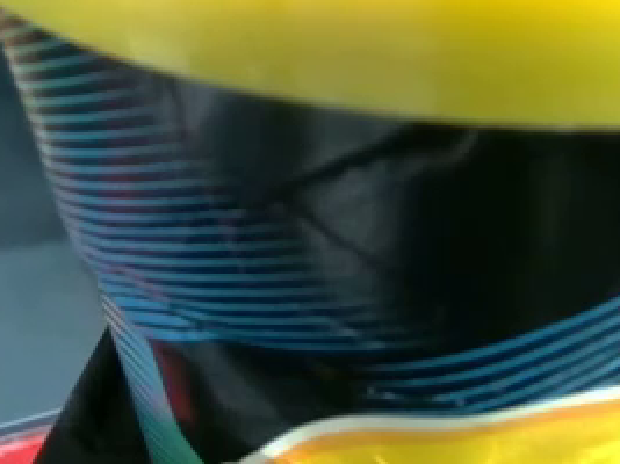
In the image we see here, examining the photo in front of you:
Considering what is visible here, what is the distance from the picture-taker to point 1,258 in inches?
17.37

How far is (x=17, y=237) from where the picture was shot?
1.497 feet

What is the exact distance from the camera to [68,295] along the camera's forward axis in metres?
0.44

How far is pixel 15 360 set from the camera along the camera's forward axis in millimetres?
395

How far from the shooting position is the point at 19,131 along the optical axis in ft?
1.71

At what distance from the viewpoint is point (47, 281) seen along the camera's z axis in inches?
17.27

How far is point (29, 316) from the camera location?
16.42 inches
